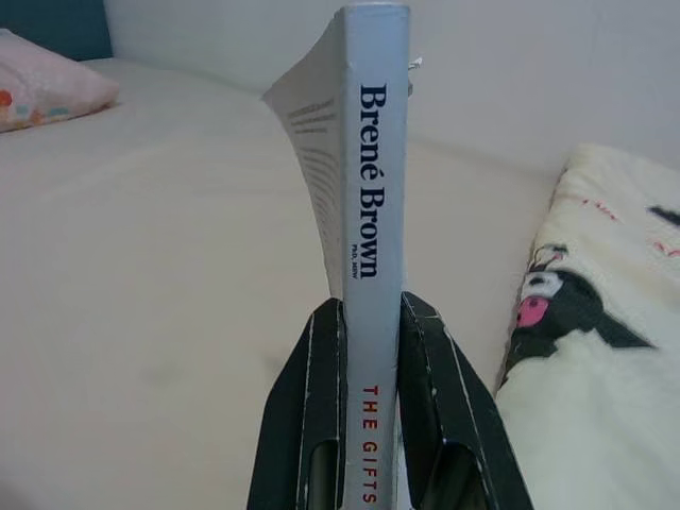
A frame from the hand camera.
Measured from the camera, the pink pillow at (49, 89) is 879 mm away.
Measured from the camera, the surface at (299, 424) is 69 mm away.
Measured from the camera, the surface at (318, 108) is 94 mm away.
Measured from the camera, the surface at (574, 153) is 847 mm away.
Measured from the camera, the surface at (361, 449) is 104 mm away.
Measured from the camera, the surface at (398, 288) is 88 mm away.
